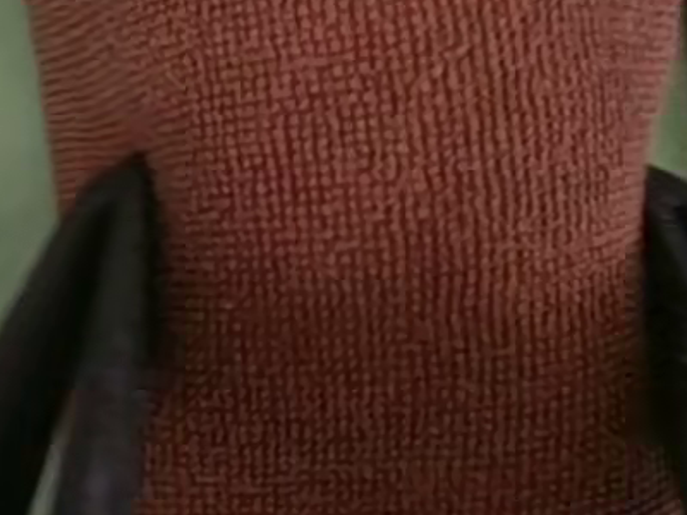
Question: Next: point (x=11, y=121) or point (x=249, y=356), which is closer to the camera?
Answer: point (x=249, y=356)

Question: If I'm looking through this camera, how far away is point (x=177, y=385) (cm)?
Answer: 10.3

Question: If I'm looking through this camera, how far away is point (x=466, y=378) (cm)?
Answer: 10.0

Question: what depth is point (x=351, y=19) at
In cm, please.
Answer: 9.9

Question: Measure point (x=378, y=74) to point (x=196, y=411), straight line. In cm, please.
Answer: 3.5

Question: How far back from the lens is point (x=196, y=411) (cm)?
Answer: 10.3

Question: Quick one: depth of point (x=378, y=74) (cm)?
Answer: 9.8

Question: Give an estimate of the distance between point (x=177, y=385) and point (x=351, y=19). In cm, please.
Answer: 3.7

